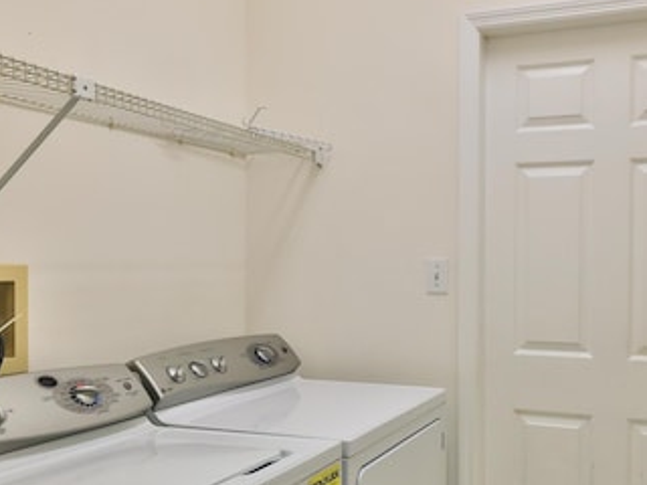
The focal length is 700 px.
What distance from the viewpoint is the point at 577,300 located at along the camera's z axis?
6.77 ft

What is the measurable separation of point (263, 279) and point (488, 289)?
789 mm

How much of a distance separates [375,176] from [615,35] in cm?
86

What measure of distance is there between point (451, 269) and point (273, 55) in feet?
3.24

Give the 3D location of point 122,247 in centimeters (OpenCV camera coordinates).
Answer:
(-54, 2, 197)

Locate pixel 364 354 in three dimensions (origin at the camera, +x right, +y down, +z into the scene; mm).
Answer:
(142, 375, 2313)

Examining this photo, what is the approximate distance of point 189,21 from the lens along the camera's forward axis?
227 centimetres

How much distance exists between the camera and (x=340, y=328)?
2.36 m

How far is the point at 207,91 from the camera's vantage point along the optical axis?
234cm

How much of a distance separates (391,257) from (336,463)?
991 mm

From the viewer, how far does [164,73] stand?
2.15 meters

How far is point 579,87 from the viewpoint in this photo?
2.09 meters

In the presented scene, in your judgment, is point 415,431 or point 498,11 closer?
point 415,431

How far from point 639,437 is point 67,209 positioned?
1706 mm

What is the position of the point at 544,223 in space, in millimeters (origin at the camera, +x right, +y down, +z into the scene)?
(691, -60, 2117)

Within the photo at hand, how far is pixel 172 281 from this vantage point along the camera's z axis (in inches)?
85.0

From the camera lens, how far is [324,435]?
1.46m

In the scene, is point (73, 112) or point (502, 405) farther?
point (502, 405)

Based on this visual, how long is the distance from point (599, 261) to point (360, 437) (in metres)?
1.00

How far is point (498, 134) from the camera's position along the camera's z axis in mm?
2193

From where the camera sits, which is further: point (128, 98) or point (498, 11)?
point (498, 11)
